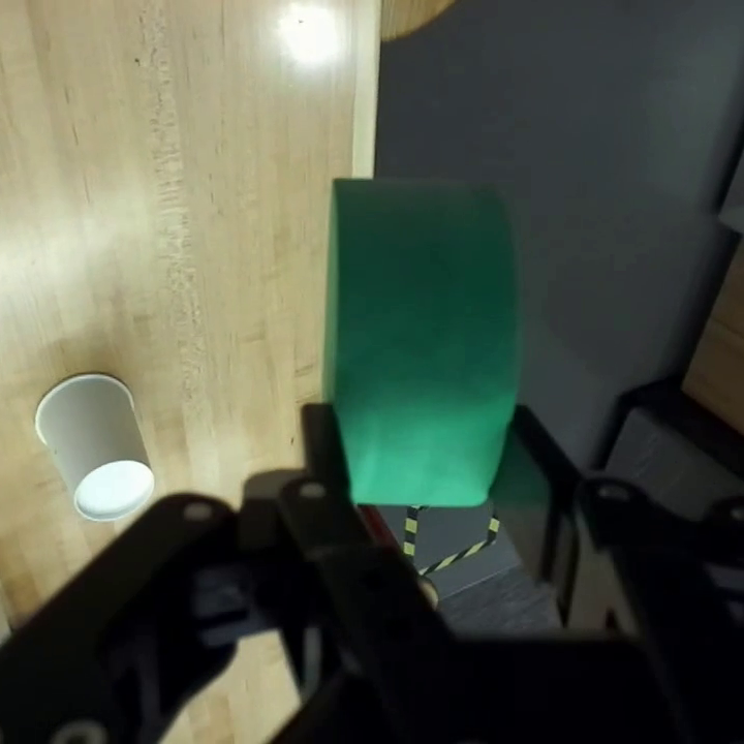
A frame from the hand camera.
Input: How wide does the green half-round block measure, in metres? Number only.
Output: 0.039
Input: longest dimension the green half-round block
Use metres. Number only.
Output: 0.073
